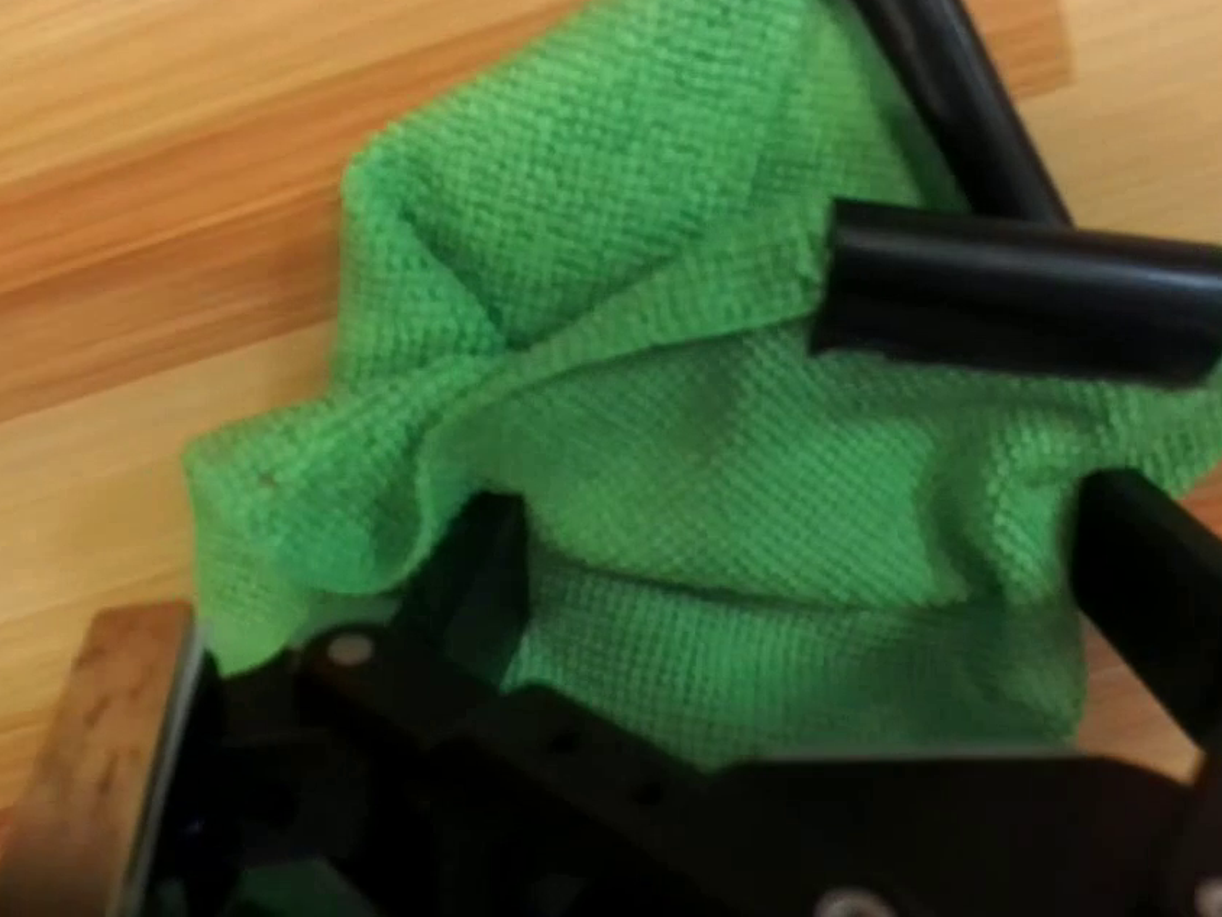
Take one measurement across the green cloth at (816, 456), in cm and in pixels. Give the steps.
Physical span ~ 12.4 cm
Endpoints: (380, 135), (1079, 651)
Span in pixels = sqrt((1079 - 380)**2 + (651 - 135)**2) = 869 px
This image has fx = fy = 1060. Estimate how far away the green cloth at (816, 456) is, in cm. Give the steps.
Depth = focal length * physical span / span in pixels = 1060 * 12.4 / 869 = 15.1 cm
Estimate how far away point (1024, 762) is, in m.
0.095
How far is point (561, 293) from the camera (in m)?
0.143
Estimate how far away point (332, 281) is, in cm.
15.6
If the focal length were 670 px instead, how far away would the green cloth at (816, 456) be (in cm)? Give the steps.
Depth = focal length * physical span / span in pixels = 670 * 12.4 / 869 = 9.6 cm
